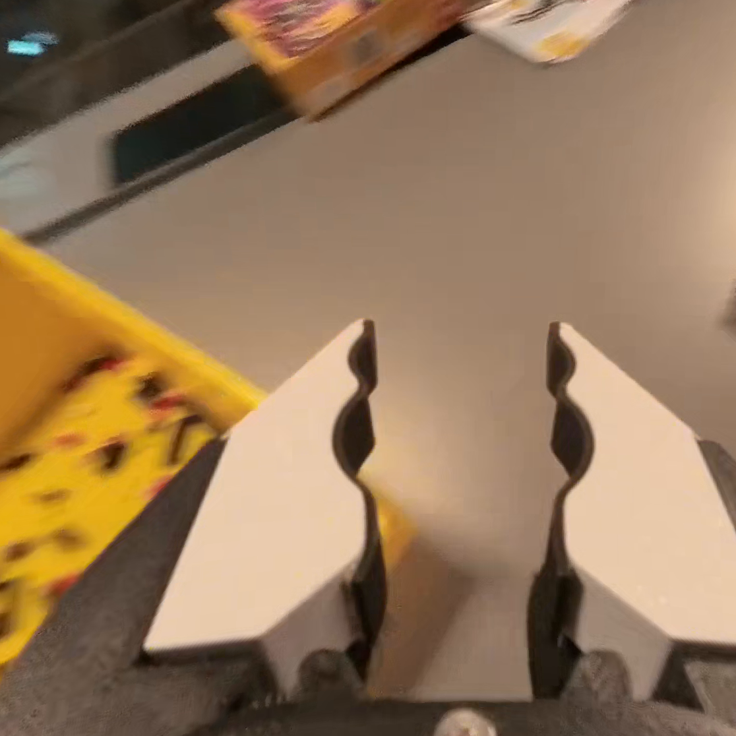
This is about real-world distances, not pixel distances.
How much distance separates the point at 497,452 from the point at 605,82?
0.917 feet

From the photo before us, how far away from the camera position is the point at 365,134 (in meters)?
0.42

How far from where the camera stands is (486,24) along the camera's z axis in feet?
1.39

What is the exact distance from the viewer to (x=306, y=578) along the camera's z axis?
2.81 inches

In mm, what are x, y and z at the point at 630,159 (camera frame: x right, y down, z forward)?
(166, -130, 309)

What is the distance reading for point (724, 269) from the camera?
0.25 m

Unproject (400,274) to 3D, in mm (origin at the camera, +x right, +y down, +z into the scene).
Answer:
(25, -59, 335)

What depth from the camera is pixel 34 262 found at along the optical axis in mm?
285

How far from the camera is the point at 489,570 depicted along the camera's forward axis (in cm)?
22.8

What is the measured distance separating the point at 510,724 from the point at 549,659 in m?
0.18

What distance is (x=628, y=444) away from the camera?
8.5 cm

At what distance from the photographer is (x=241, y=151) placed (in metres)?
0.47

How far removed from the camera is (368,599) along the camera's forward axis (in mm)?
73

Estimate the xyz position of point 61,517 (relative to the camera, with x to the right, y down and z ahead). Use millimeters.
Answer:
(-163, 84, 333)

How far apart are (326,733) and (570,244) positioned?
295 mm
